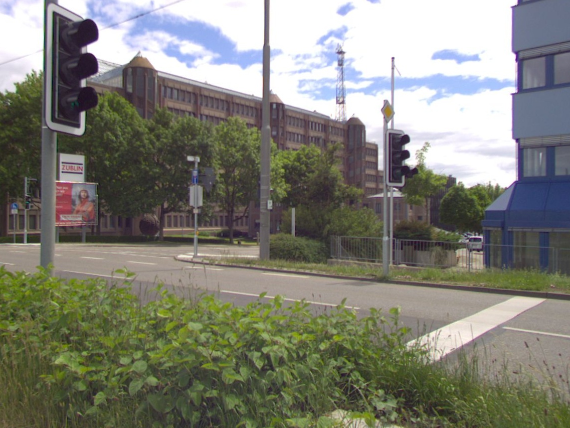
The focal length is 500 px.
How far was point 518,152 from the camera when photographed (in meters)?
22.3

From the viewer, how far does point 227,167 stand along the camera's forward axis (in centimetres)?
4530

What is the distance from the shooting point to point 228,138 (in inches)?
1879

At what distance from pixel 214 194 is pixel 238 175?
29.6 ft

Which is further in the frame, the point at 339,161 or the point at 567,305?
the point at 339,161

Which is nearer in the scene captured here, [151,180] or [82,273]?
[82,273]

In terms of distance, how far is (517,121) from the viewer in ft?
72.4

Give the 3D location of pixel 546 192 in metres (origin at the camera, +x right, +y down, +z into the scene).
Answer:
(10.36, -0.82, 21.05)

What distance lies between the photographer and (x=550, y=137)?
70.4 feet

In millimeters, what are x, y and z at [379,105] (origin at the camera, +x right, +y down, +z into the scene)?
(2339, -2651, 12741)

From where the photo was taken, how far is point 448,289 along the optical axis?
35.4 ft

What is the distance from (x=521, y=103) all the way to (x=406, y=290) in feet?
49.1

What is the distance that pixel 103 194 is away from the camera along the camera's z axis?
40.9 meters

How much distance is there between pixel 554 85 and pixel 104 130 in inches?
1466

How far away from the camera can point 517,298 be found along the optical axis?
937 cm

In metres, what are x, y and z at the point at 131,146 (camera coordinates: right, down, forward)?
(-12.73, -5.44, 40.27)

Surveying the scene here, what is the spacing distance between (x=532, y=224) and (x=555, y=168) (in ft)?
8.75

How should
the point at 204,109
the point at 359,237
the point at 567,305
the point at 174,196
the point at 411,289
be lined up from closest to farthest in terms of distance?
the point at 567,305
the point at 411,289
the point at 359,237
the point at 174,196
the point at 204,109

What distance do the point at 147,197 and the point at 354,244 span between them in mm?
20790

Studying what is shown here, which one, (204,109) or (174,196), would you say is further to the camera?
(204,109)

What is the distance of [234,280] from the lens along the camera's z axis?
38.6 feet

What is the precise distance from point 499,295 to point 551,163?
14.1 meters

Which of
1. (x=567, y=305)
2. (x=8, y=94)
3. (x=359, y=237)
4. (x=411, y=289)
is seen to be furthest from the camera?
(x=8, y=94)
